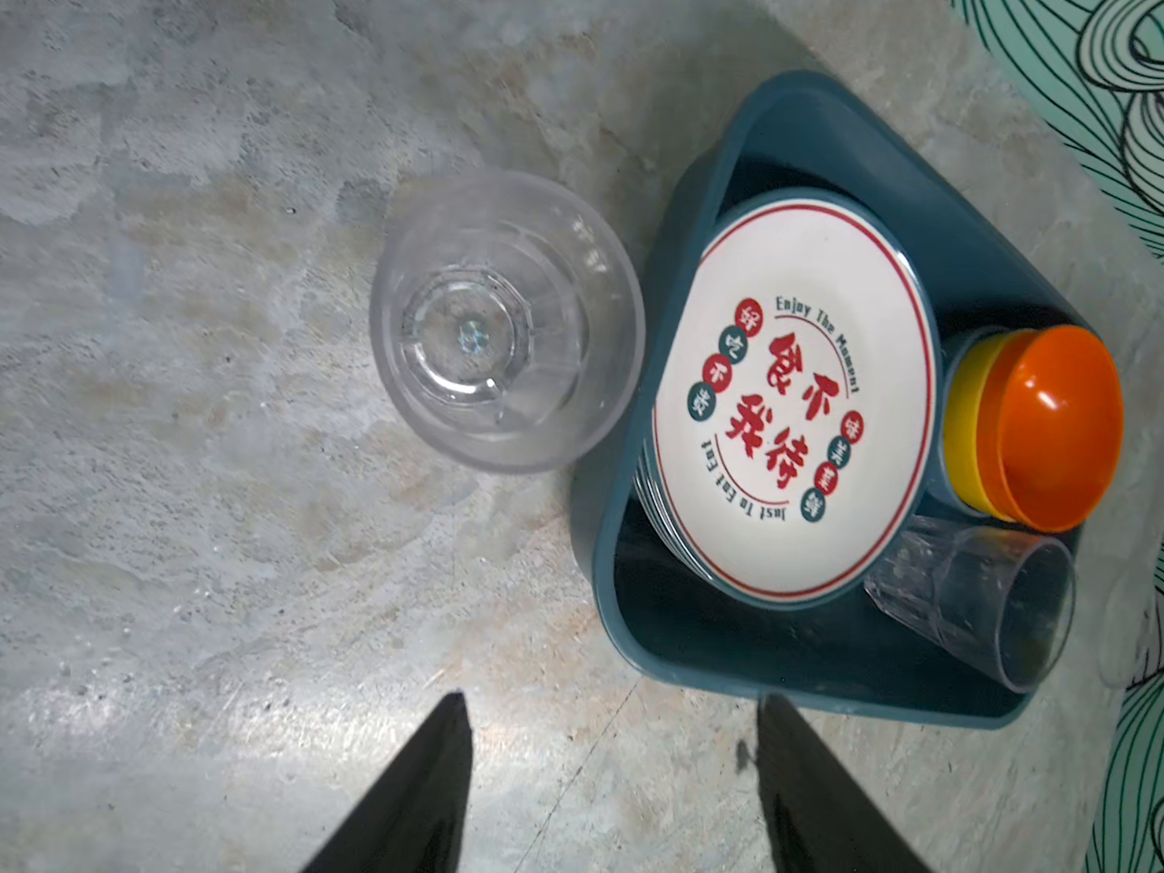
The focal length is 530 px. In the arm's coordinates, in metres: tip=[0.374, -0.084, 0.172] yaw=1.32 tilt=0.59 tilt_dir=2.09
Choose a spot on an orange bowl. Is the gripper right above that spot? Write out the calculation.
Orange bowl: pixel (1052, 447)
Where the gripper would land: (450, 511)
Error right in the picture ≈ 0.363 m
Error up in the picture ≈ 0.013 m
Picture right, in the arm's axes = (cos(yaw), sin(yaw)) = (cos(1.32), sin(1.32)) = (0.248, 0.969)
Picture up, in the arm's axes = (-sin(yaw), cos(yaw)) = (-0.969, 0.248)
Move = error right * picture right + error up * picture up = 0.363 * (0.248, 0.969) + 0.013 * (-0.969, 0.248) = (0.077, 0.355) m
Goal = tip + move = (0.374, -0.084) + (0.077, 0.355) = (0.451, 0.271) m
Distance to move = sqrt(0.077^2 + 0.355^2) = 0.363 m
Lined up (within 0.02 m)? 0.363 >= 0.02, so no
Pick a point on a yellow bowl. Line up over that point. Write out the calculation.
Yellow bowl: pixel (963, 405)
Where the gripper would land: (450, 511)
Error right in the picture ≈ 0.282 m
Error up in the picture ≈ 0.040 m
Picture right, in the arm's axes = (cos(yaw), sin(yaw)) = (cos(1.32), sin(1.32)) = (0.248, 0.969)
Picture up, in the arm's axes = (-sin(yaw), cos(yaw)) = (-0.969, 0.248)
Move = error right * picture right + error up * picture up = 0.282 * (0.248, 0.969) + 0.040 * (-0.969, 0.248) = (0.031, 0.283) m
Goal = tip + move = (0.374, -0.084) + (0.031, 0.283) = (0.405, 0.199) m
Distance to move = sqrt(0.031^2 + 0.283^2) = 0.285 m
Lined up already (within 0.02 m)? 0.285 >= 0.02, so no
